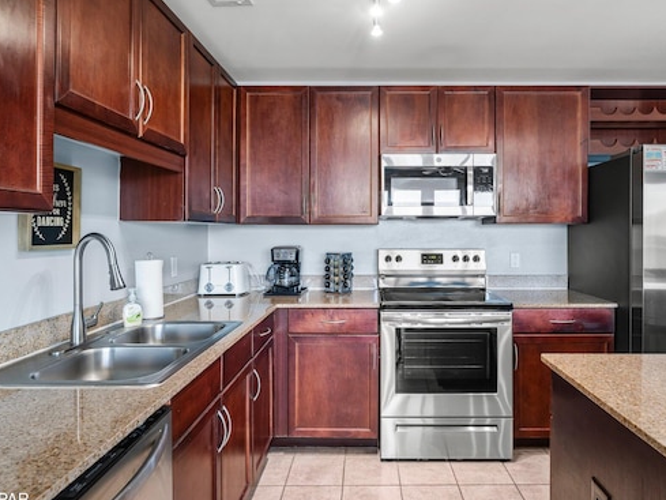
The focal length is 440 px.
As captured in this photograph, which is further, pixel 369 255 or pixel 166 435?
pixel 369 255

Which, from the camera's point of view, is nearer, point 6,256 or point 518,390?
point 6,256

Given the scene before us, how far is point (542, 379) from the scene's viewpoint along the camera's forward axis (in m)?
2.54

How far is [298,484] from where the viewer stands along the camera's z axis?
92.6 inches

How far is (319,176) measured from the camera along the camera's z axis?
2.88 m

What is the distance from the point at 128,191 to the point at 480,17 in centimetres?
186

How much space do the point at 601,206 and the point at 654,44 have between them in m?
0.91

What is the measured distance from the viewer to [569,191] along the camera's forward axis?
2.74 m

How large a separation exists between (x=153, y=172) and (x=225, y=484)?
1.40 metres

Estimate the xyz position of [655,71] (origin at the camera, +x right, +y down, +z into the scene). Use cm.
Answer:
(200, -111, 256)

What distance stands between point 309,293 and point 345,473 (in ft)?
3.64

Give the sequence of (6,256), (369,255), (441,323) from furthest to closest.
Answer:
(369,255) > (441,323) > (6,256)

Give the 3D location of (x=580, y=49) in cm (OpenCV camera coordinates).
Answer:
(137, -111, 231)

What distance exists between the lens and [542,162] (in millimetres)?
2754

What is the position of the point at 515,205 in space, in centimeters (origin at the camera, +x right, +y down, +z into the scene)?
(119, -29, 278)

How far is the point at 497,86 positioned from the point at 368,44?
0.97 meters

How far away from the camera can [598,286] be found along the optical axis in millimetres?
2624

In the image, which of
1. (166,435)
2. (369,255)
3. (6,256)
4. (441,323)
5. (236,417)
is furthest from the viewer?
(369,255)

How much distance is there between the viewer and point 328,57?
2562 mm

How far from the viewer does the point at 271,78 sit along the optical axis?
9.66 feet

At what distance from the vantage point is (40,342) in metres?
1.68

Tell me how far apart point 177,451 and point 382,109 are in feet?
7.35

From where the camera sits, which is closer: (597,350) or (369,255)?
(597,350)
